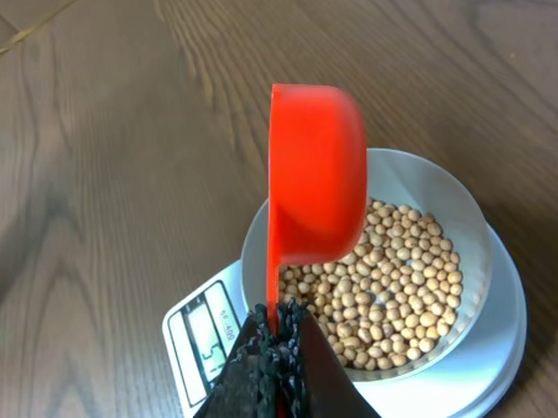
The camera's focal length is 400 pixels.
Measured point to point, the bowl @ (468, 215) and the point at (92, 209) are three hundred sixty-nine millimetres apart.
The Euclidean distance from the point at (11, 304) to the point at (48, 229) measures eighty-five millimetres.
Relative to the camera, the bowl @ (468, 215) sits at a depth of one hundred eighty-nine millimetres.
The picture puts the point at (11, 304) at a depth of four hundred one millimetres.
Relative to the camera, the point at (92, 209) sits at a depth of four hundred twenty-one millimetres.
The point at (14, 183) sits five hundred eleven millimetres from the camera.
